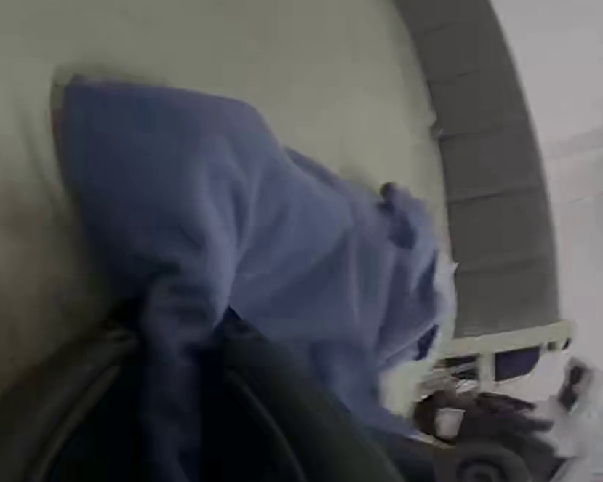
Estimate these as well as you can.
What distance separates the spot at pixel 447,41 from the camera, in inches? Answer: 39.7 in.
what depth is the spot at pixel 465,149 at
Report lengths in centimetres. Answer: 98.8 cm.
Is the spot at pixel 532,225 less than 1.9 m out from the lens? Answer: Yep.
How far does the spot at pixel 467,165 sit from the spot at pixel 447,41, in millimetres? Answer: 342 mm.
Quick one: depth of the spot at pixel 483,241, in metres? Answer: 0.964 m.
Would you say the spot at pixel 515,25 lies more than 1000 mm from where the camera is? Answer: Yep.
